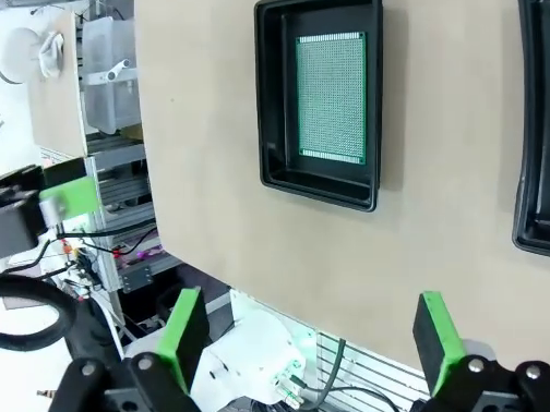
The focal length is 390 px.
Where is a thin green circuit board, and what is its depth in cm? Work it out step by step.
Position in the image: (331, 60)
Endpoints: (330, 34), (333, 159)
Size in the image = √((333 - 330)² + (159 - 34)²) = 125 px
Physical size ≈ 12.0 cm
Depth = focal length · physical size / size in the image = 390 · 12.0 / 125 = 37.4 cm
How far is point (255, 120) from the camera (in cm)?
43.7
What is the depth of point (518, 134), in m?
0.257
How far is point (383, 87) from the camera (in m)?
0.324
